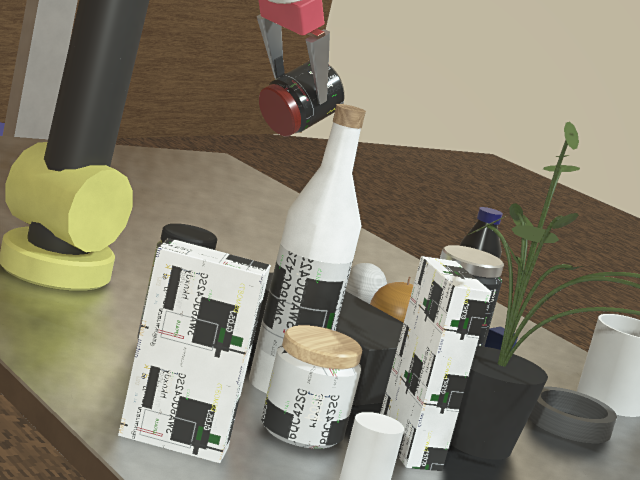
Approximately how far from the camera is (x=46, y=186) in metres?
1.62

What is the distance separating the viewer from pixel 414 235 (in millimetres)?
5600

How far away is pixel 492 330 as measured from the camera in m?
1.77

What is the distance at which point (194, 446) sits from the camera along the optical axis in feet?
4.19

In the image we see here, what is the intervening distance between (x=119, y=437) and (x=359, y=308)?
1.341 feet

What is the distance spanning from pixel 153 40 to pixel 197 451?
192.51 inches

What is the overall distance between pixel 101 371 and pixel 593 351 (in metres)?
0.59

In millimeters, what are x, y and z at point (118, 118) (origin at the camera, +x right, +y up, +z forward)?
(-229, 138, 1636)

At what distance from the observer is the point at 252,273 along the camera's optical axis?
4.052 feet

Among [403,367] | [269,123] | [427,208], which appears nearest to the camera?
[403,367]

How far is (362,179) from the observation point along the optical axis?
6.39 m

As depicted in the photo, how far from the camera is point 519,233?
4.554ft

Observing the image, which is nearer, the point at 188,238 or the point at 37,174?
the point at 188,238

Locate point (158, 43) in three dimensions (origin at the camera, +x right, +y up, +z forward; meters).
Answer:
(-0.680, 0.827, 6.055)

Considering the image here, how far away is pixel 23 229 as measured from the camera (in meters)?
1.70

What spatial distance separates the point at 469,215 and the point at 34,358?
4864 millimetres

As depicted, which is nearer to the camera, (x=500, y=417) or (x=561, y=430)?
(x=500, y=417)
